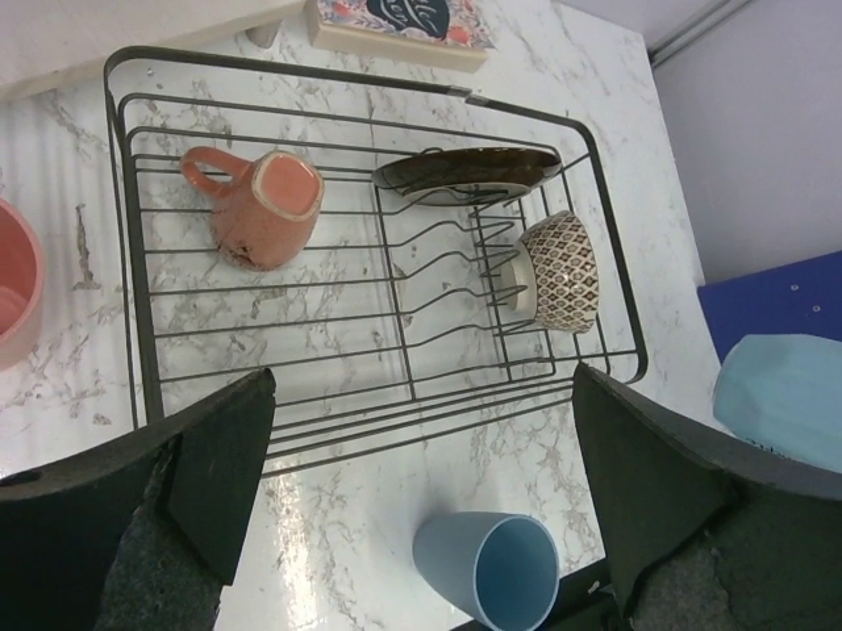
Which way would a fan aimed from the blue cup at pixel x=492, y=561 at the pink mug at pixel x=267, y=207 push the air, left or right as seen by the camera?
(A) left
(B) right
-> (A) left
Trimming a strip off just one side edge, which side, right or left, would you crop to cut out the pink mug but keep the blue cup?
(A) right
(B) left
-> (B) left
With y measured downward from the top of the image, whose center has the higher y number, the blue cup or the pink mug?
(A) the pink mug
(B) the blue cup
-> (B) the blue cup
